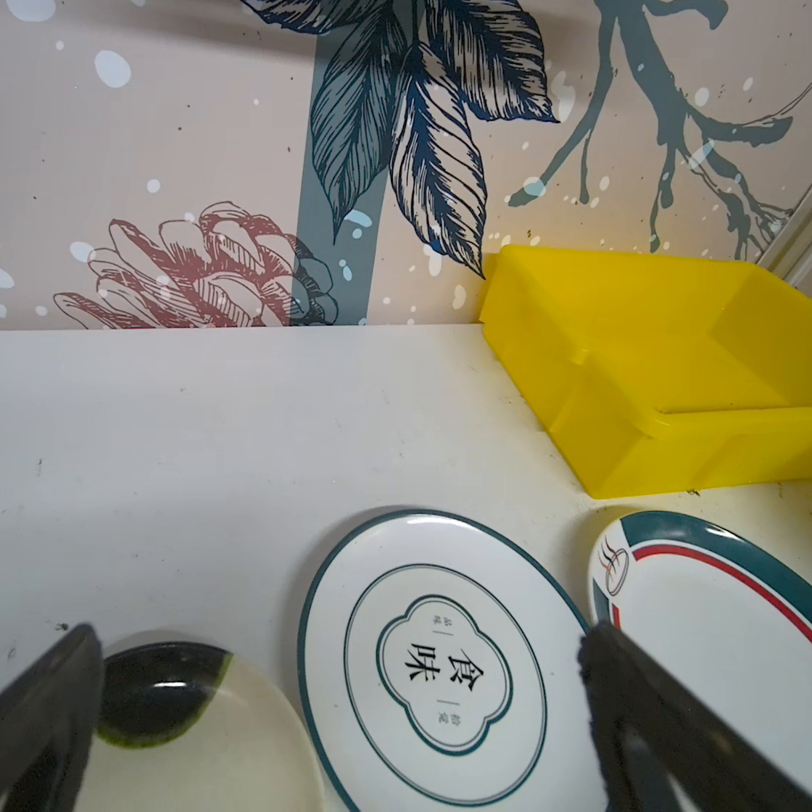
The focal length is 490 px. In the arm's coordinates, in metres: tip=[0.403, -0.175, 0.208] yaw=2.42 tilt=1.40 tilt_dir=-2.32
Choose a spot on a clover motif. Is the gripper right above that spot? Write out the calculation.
Clover motif: at (444, 665)
Going straight down, the gripper lands: below the picture
Offset right in the picture ≈ 0.098 m
Offset up in the picture ≈ 0.085 m
Picture right, in the arm's axes = (cos(yaw), sin(yaw)) = (cos(2.42), sin(2.42)) = (-0.751, 0.661)
Picture up, in the arm's axes = (-sin(yaw), cos(yaw)) = (-0.661, -0.751)
Move = offset right · picture right + offset up · picture up = 0.098 · (-0.751, 0.661) + 0.085 · (-0.661, -0.751) = (-0.130, 0.001) m
New position = tip + move = (0.403, -0.175) + (-0.130, 0.001) = (0.273, -0.174) m
Length of the move = √((-0.130)² + 0.001²) = 0.130 m
Lined up (within 0.02 m)? 0.130 ≥ 0.02, so no
